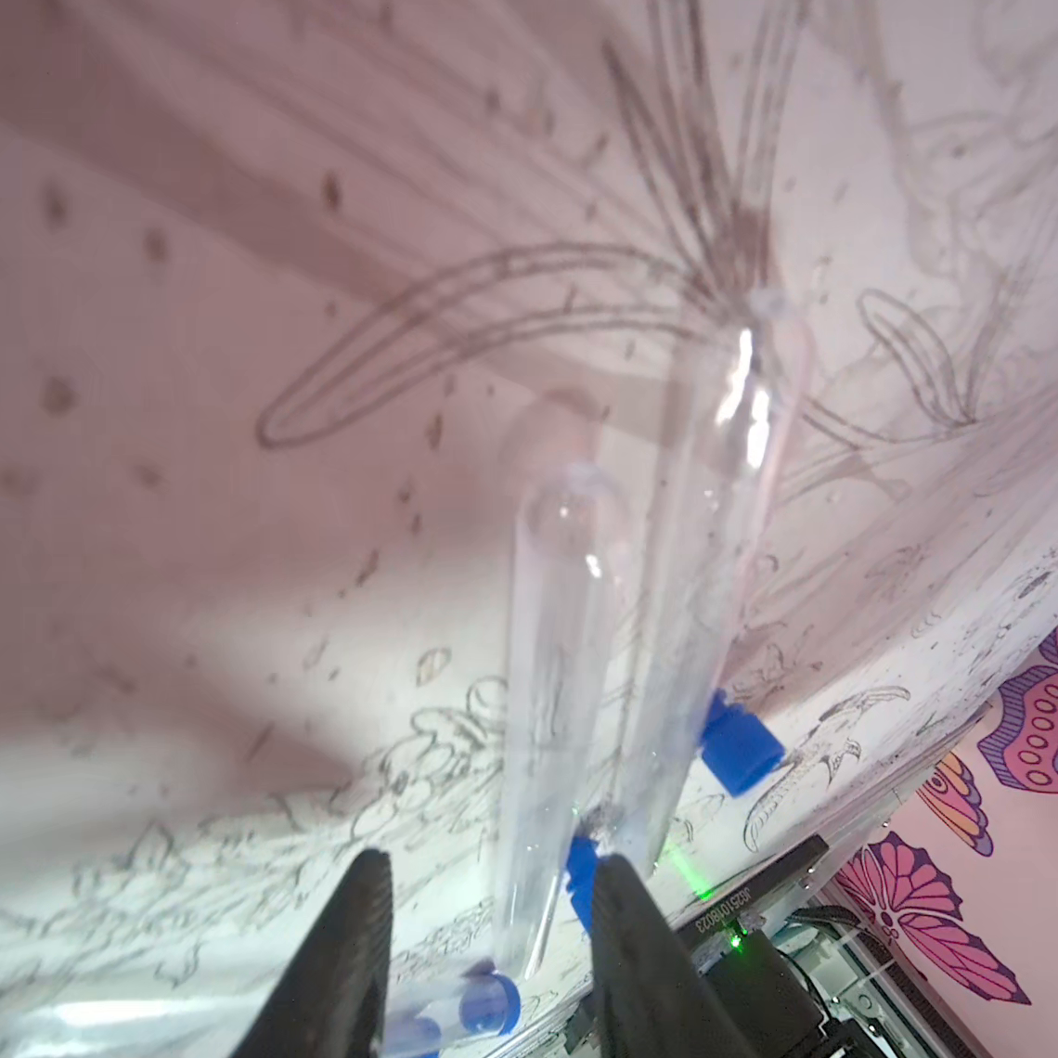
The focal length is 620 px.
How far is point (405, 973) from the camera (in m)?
0.160
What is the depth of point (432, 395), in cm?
6.1
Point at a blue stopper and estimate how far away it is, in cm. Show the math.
Pixel: (741, 749)
Endpoints: (707, 765), (758, 719)
Span in pixels = √((758 - 707)² + (765 - 719)²) = 69 px
Actual span ≈ 1.5 cm
Distance from the camera = focal length × actual span / span in pixels = 620 × 1.5 / 69 = 13.5 cm
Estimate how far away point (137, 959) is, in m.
0.093
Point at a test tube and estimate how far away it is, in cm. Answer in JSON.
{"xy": [573, 525], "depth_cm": 8.4}
